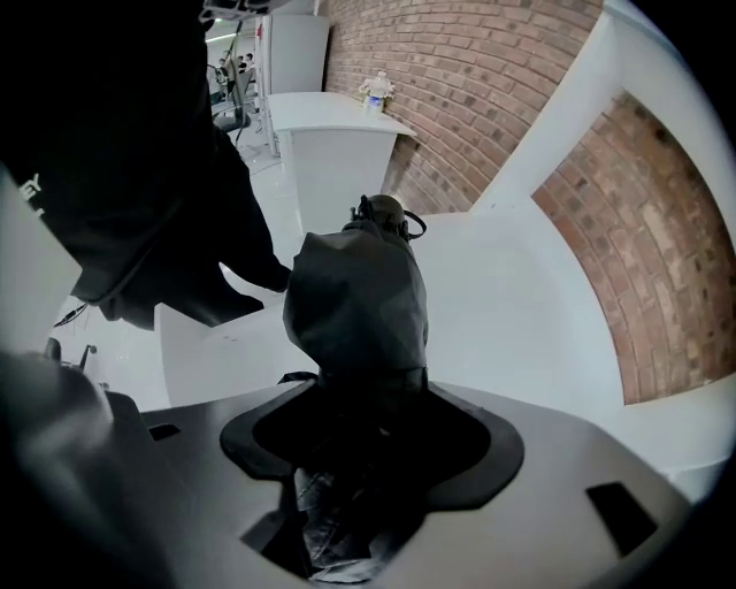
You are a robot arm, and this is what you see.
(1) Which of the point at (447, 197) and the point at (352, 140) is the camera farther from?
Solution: point at (447, 197)
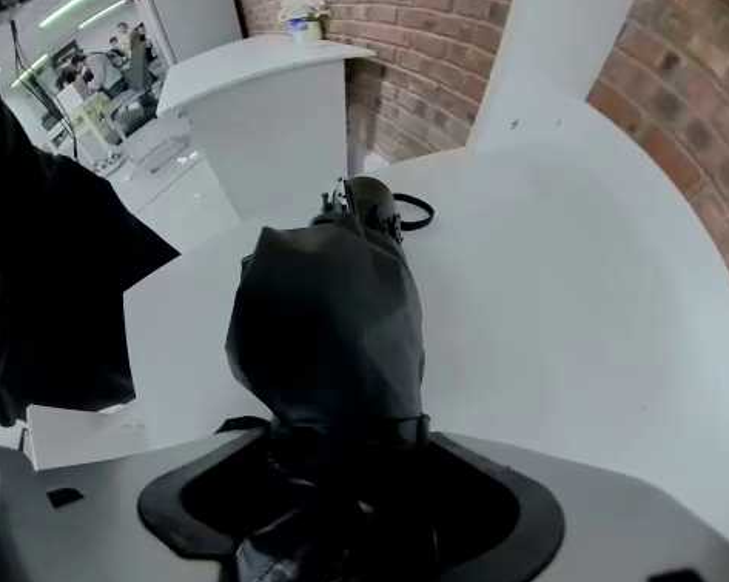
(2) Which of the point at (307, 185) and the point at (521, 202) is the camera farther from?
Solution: point at (307, 185)
